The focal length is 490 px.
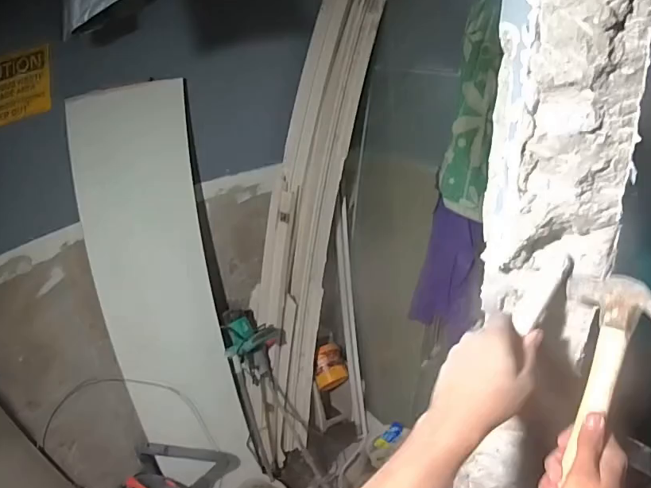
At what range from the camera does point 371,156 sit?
7.267ft

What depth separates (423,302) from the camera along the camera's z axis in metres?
1.637

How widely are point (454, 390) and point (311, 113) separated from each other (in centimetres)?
163.4

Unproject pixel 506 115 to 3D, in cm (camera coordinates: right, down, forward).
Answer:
(16.6, -12.9, 44.0)

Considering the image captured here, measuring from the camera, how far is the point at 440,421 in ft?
1.205

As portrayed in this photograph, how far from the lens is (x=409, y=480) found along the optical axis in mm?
337

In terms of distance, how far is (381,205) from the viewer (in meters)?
2.193

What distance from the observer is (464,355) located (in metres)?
0.403

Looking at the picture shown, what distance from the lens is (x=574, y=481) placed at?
330mm

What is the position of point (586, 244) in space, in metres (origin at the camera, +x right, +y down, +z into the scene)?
(0.262, -0.007, 0.446)

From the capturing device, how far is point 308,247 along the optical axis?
198.0 cm

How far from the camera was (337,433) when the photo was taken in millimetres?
2331

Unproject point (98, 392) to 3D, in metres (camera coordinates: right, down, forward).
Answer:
(-0.917, 0.509, 1.697)
